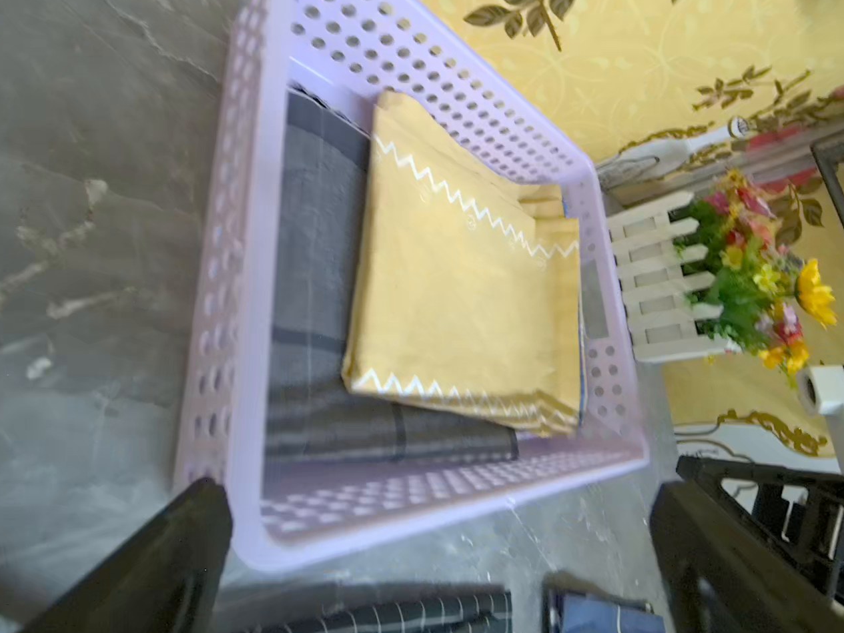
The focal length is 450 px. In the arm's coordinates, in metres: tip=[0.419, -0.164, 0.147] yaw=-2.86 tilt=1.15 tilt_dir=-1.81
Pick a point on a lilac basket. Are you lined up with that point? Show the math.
Lilac basket: at (334, 32)
Spot straight below the gripper: (171, 493)
Offset right in the image ≈ 0.022 m
Offset up in the image ≈ 0.233 m
Image right, in the arm's axes = (cos(yaw), sin(yaw)) = (cos(-2.86), sin(-2.86)) = (-0.961, -0.278)
Image up, in the arm's axes = (-sin(yaw), cos(yaw)) = (0.278, -0.961)
Move = offset right * image right + offset up * image up = 0.022 * (-0.961, -0.278) + 0.233 * (0.278, -0.961) = (0.044, -0.230) m
New position = tip + move = (0.419, -0.164) + (0.044, -0.230) = (0.463, -0.394) m
Length of the move = sqrt(0.044^2 + (-0.230)^2) = 0.234 m
Lined up (within 0.02 m)? 0.234 >= 0.02, so no
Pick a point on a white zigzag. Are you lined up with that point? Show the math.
White zigzag: at (499, 223)
Spot straight below the gripper: (171, 493)
Offset right in the image ≈ 0.202 m
Offset up in the image ≈ 0.186 m
Image right, in the arm's axes = (cos(yaw), sin(yaw)) = (cos(-2.86), sin(-2.86)) = (-0.961, -0.278)
Image up, in the arm's axes = (-sin(yaw), cos(yaw)) = (0.278, -0.961)
Move = offset right * image right + offset up * image up = 0.202 * (-0.961, -0.278) + 0.186 * (0.278, -0.961) = (-0.142, -0.235) m
New position = tip + move = (0.419, -0.164) + (-0.142, -0.235) = (0.277, -0.399) m
Length of the move = sqrt((-0.142)^2 + (-0.235)^2) = 0.275 m
Lined up (within 0.02 m)? 0.275 >= 0.02, so no
